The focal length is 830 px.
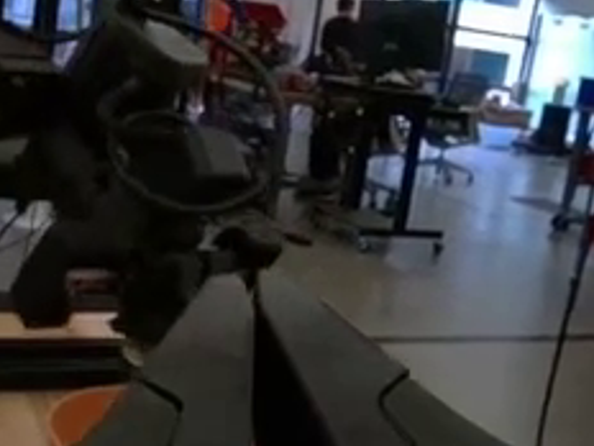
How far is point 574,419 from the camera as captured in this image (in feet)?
9.90

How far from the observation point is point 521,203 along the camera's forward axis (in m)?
5.82

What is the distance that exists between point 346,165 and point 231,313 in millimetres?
4948

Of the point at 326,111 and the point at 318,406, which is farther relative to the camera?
the point at 326,111

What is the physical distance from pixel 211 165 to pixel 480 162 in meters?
5.72

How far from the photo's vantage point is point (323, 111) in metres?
4.98

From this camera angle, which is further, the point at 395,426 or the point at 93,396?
the point at 93,396

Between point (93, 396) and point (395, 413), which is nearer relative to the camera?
point (395, 413)

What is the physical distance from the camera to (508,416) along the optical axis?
2939mm

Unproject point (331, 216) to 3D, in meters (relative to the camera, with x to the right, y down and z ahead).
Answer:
(0.178, -0.041, 4.919)

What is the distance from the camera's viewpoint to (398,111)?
4.81 m

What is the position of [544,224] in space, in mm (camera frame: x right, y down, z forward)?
(1568, -3, 5801)

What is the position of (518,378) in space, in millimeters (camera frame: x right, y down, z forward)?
(788, 561, 3286)

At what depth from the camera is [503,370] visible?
331.6 cm

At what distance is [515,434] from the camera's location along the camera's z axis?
2.82m

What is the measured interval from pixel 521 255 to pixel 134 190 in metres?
4.91

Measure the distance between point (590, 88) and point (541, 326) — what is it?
7.882ft

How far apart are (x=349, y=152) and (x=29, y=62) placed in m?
4.50

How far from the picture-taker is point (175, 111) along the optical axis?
0.49 metres

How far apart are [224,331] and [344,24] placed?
5.08 metres

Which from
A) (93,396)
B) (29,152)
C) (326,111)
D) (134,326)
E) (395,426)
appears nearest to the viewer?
(395,426)

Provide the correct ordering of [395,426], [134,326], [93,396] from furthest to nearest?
[93,396] → [134,326] → [395,426]

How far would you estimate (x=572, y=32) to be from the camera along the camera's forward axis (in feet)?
19.37
